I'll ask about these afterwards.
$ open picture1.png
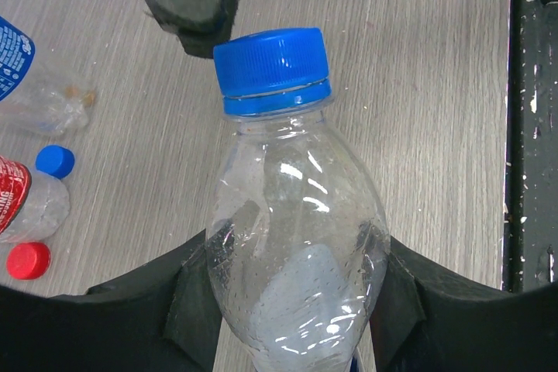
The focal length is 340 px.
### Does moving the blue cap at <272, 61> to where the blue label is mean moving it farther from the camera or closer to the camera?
farther

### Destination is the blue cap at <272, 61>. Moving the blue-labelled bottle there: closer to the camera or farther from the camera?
closer

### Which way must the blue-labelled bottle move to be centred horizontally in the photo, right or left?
right

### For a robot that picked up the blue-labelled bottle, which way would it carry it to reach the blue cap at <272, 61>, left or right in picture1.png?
right

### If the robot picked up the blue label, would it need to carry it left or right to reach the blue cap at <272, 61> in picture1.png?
right

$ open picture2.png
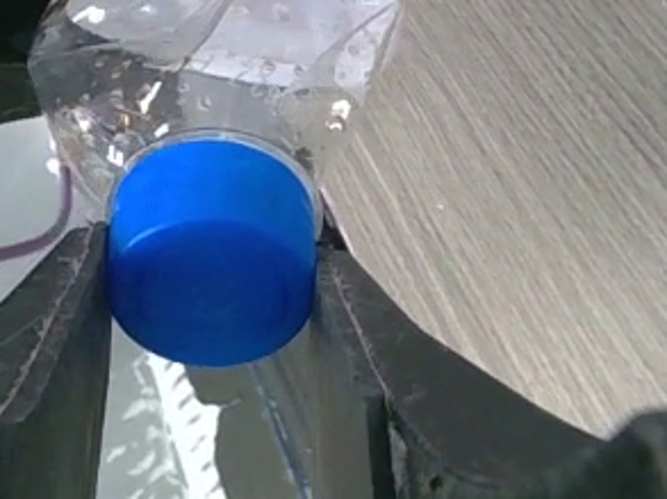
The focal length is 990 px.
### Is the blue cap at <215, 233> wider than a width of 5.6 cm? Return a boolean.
false

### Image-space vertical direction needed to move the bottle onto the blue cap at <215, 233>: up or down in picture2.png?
down

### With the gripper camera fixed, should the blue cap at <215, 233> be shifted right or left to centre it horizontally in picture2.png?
right

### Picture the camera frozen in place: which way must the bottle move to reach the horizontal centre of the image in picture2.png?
right

